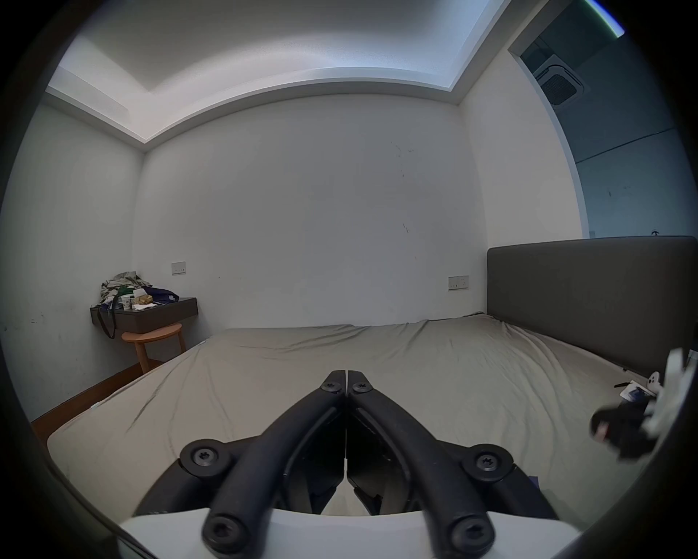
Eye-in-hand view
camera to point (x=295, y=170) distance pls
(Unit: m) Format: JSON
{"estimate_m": 1.299}

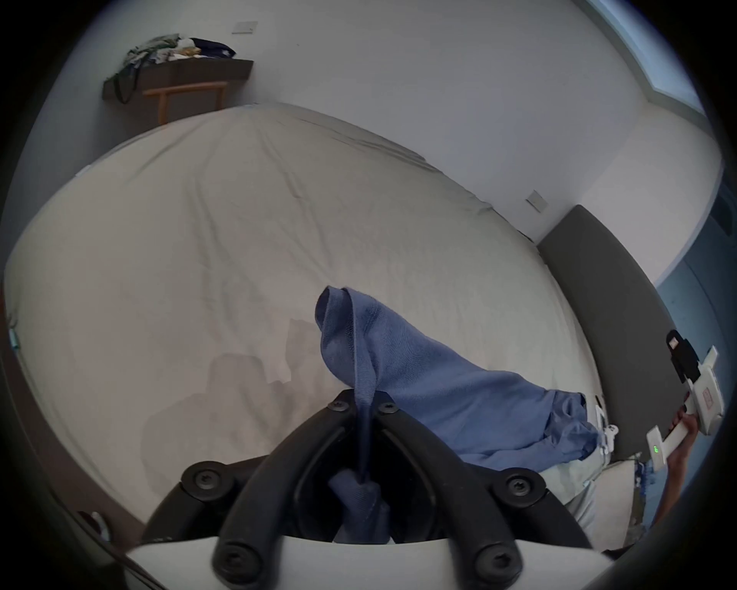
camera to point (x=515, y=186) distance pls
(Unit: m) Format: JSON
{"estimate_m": 1.069}

